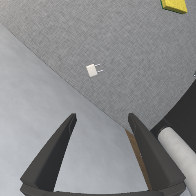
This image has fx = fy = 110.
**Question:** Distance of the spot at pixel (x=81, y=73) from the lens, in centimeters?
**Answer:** About 31.8 centimeters.

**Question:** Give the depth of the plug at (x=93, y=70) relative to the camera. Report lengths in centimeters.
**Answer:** About 30.3 centimeters.

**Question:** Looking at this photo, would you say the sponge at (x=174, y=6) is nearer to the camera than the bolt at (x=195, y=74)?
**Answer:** Yes.

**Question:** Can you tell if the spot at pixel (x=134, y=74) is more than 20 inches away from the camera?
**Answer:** No.

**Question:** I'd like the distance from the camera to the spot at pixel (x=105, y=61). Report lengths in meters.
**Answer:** About 0.309 meters.

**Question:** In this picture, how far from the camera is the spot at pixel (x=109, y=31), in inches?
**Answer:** About 11.0 inches.

